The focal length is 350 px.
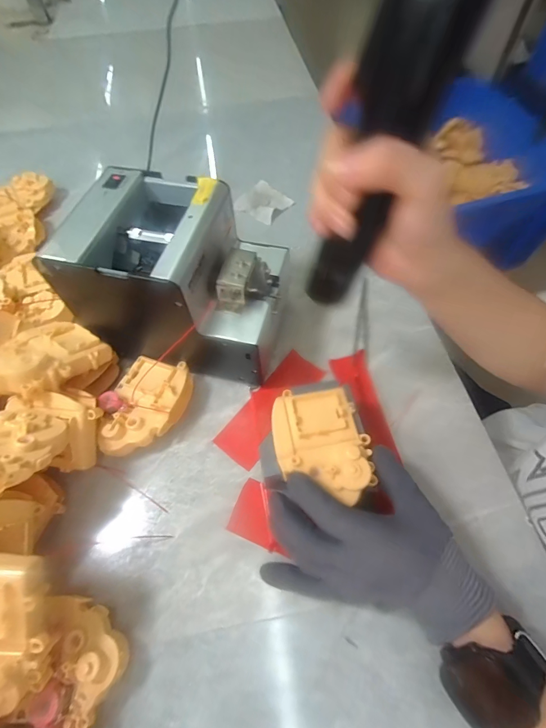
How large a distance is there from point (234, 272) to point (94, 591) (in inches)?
11.42

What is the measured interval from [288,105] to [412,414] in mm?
646

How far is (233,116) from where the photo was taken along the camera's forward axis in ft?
2.265

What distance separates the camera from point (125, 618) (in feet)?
0.913

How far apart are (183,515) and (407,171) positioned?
30.4 centimetres

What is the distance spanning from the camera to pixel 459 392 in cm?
36.4

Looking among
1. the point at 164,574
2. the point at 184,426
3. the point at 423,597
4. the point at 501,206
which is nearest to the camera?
the point at 423,597

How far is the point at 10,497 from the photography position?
0.259 metres

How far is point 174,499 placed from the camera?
322 millimetres

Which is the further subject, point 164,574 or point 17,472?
point 164,574

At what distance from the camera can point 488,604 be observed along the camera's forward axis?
0.783 feet

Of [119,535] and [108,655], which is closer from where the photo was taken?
[108,655]

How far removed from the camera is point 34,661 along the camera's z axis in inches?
8.46

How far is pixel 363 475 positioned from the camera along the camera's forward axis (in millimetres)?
264

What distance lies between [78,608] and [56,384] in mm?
174

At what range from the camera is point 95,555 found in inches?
11.81

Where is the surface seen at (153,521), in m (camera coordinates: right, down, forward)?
(-0.105, 0.139, 0.312)

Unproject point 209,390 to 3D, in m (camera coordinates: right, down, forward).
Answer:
(-0.067, 0.028, 0.375)

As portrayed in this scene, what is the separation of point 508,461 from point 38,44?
4.408ft

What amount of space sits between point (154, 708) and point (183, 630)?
4.6 centimetres

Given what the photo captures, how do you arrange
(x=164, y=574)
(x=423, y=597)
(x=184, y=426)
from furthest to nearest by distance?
(x=184, y=426) > (x=164, y=574) > (x=423, y=597)

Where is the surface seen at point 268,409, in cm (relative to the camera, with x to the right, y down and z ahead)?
(-0.5, 4.5, 35.6)

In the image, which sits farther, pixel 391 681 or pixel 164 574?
pixel 164 574
